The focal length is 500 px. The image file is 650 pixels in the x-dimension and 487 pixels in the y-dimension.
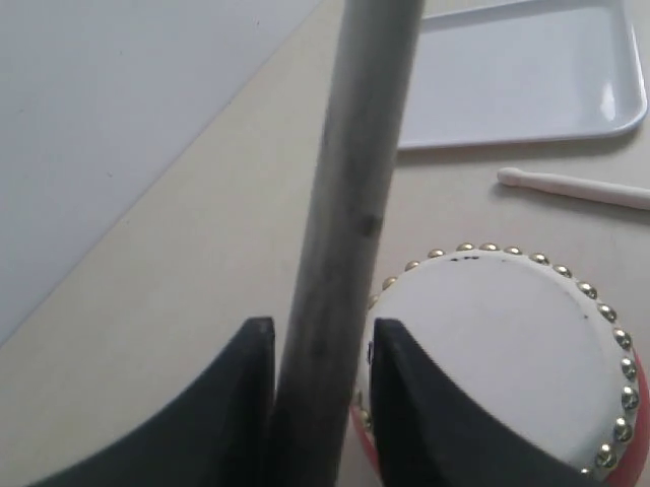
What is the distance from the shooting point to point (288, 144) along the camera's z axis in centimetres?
52.2

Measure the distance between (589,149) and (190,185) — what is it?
38.0cm

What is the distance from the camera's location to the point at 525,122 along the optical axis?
42.6 cm

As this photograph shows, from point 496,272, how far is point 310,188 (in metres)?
0.26

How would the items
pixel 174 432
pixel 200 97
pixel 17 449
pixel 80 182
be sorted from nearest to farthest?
1. pixel 174 432
2. pixel 17 449
3. pixel 80 182
4. pixel 200 97

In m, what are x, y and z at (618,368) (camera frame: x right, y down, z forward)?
(0.117, 0.059, 0.201)

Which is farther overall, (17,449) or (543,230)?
(17,449)

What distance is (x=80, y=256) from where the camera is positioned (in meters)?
0.53

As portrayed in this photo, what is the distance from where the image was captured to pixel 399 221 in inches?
16.29

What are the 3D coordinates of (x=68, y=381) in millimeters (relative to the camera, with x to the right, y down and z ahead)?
(-220, 139, 437)

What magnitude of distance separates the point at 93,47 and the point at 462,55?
1.171 feet

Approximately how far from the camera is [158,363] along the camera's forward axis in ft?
1.36

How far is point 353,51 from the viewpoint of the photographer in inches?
3.87

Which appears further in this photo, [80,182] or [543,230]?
[80,182]

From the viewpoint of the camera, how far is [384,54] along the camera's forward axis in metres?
0.10

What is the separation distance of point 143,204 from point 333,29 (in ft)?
1.02

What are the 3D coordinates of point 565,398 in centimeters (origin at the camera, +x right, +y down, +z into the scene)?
(9.5, 7.0, 19.8)

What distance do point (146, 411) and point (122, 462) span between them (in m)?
0.37

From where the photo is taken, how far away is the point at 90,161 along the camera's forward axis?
50.7 cm

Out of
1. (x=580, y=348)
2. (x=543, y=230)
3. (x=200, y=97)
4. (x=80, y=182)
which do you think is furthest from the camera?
(x=200, y=97)

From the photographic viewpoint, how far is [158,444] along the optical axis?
66 mm

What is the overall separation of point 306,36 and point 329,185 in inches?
22.87

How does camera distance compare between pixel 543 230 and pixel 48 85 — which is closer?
pixel 543 230
